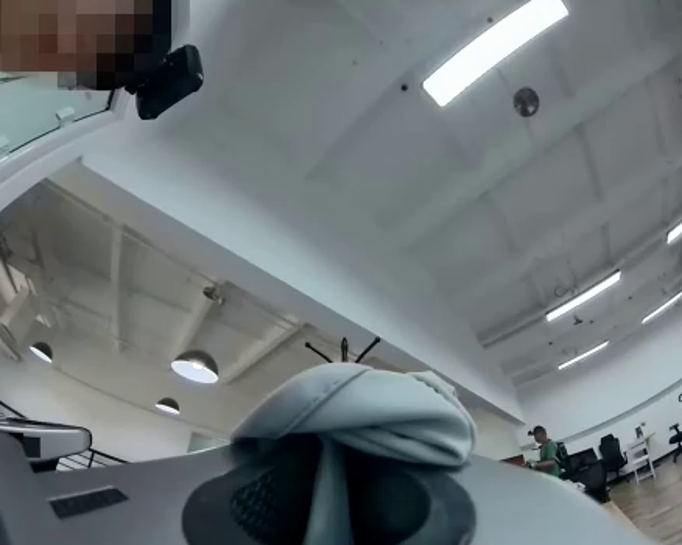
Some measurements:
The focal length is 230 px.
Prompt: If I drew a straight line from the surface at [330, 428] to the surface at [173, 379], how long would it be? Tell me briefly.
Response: Around 21.4 feet, point to point.

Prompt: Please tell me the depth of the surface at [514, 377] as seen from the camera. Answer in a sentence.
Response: It's roughly 14.2 feet from the lens.

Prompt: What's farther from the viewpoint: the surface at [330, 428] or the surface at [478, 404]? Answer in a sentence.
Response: The surface at [478, 404] is the farther one.

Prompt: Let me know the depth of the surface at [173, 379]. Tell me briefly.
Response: Around 15.0 feet.

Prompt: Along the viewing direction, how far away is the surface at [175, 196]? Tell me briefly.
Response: Around 3.5 feet.

